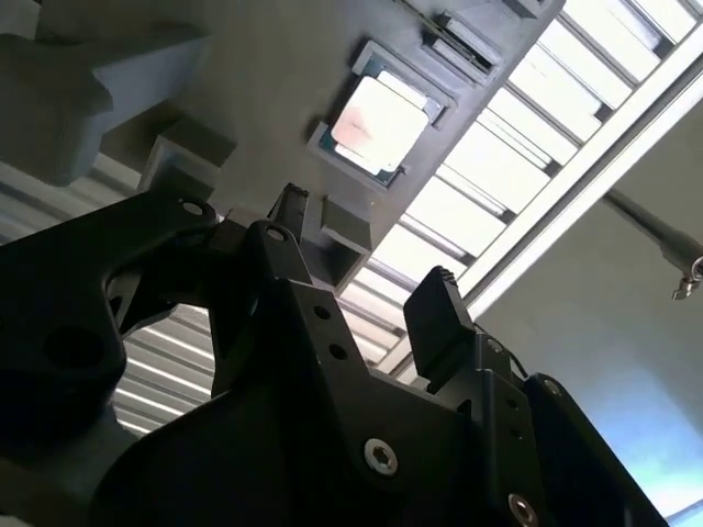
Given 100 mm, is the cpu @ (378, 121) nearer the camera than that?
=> nope
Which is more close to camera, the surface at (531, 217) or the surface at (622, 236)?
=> the surface at (531, 217)
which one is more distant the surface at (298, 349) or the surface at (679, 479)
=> the surface at (679, 479)
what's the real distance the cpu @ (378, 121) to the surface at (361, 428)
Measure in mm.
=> approx. 194 mm
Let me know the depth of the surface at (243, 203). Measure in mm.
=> approx. 272 mm
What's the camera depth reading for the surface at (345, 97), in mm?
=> approx. 238 mm
